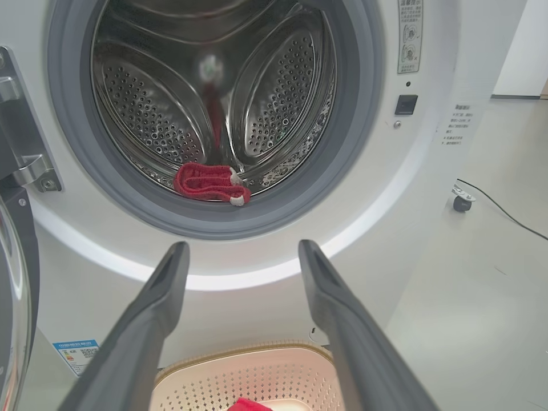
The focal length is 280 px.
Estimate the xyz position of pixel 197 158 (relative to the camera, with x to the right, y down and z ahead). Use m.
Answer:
(-0.108, -0.065, 0.386)

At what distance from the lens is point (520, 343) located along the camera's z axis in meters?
0.582

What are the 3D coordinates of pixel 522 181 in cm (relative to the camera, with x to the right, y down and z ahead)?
(101.1, -9.7, 123.4)

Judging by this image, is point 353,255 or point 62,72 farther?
point 353,255

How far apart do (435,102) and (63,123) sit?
36.2cm

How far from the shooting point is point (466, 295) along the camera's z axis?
0.678 meters

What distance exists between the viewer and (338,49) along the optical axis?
0.923ft

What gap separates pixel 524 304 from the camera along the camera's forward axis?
671 mm

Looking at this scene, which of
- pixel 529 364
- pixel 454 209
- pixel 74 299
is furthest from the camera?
pixel 454 209

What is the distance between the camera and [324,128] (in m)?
0.334

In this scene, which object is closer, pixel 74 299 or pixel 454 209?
pixel 74 299

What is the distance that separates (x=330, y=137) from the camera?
1.072 feet

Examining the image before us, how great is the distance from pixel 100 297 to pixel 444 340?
2.004ft

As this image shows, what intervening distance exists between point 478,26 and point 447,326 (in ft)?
1.815

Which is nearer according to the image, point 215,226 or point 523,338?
point 215,226

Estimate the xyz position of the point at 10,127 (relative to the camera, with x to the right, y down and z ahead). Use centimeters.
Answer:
(-22.3, -6.6, 20.6)

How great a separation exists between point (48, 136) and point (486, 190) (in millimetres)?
1354

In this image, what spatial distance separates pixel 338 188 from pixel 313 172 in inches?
1.37

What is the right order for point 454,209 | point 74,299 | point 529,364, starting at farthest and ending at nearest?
point 454,209 > point 529,364 > point 74,299

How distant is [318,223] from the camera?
36.4 centimetres

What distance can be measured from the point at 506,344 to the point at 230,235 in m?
0.597

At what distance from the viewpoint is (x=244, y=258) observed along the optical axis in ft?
1.208

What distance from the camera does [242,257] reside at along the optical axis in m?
0.367
